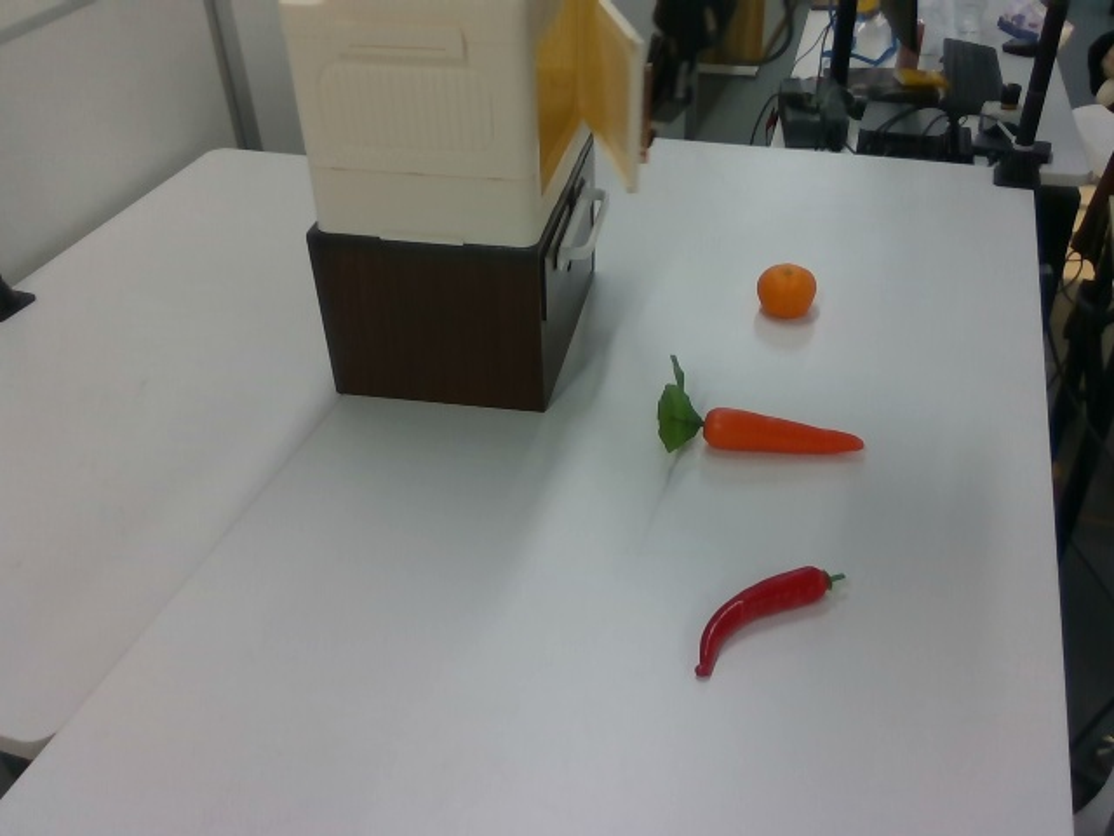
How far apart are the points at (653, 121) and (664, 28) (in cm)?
10.5
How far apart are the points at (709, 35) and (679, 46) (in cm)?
3.0
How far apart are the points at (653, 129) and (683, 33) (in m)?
0.12
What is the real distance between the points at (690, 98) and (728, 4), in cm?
9.3
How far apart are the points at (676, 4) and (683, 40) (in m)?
0.03
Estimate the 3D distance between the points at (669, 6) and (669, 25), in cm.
1.7
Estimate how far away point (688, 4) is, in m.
1.01
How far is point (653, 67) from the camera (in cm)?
109.7
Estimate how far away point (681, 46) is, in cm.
103.5
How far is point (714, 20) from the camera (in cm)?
101.8
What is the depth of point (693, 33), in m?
1.03
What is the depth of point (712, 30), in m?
1.03
